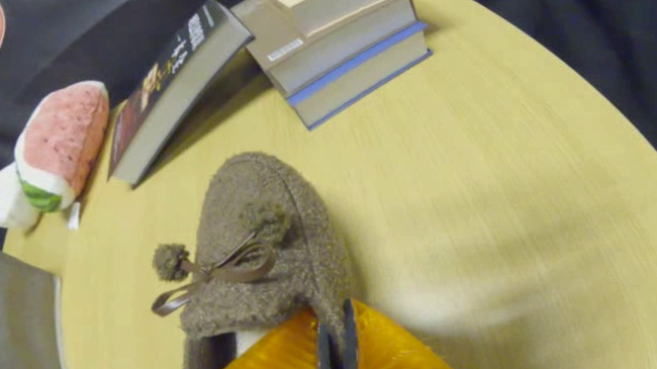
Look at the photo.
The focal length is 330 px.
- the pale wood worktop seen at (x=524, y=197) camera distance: 212 mm
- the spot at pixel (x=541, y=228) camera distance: 194 mm
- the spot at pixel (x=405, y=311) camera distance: 198 mm
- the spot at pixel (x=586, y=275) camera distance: 159 mm
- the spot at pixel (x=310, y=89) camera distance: 305 mm
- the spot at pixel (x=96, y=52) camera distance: 543 mm
